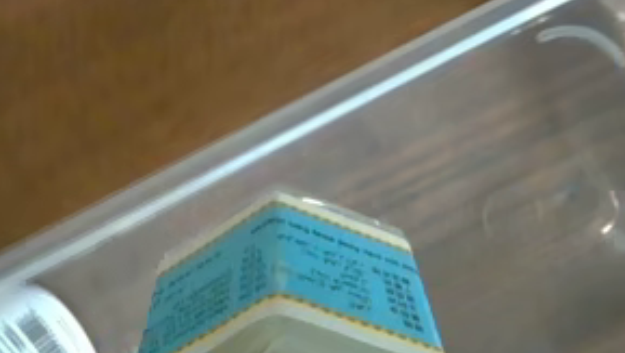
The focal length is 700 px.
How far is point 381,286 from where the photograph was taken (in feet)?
0.315

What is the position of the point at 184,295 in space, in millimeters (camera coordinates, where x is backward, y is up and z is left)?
(-98, -17, 18)

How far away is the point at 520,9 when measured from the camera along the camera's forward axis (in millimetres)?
239

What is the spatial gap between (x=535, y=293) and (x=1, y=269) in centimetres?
19.0

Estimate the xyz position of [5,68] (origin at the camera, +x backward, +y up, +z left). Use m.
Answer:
(-0.242, 0.038, 0.107)

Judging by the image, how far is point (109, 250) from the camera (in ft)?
0.816

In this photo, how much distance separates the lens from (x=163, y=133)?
0.801ft

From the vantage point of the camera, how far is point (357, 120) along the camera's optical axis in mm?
244

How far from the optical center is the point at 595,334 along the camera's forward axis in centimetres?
25.2

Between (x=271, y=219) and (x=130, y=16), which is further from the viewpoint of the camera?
(x=130, y=16)

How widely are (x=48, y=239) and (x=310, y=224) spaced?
174mm

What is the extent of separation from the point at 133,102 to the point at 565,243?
0.159 meters

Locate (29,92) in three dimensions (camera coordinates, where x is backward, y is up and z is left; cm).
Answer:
(-24.3, 2.9, 9.9)

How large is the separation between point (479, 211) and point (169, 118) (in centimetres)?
11.3

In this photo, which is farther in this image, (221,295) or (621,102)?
(621,102)

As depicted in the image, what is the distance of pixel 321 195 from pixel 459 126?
0.054m

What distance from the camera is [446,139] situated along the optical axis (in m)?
0.245

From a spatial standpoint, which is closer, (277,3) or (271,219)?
(271,219)

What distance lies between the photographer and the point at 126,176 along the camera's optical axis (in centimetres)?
24.6

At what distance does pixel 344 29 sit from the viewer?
0.789 ft

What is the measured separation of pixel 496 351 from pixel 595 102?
94mm
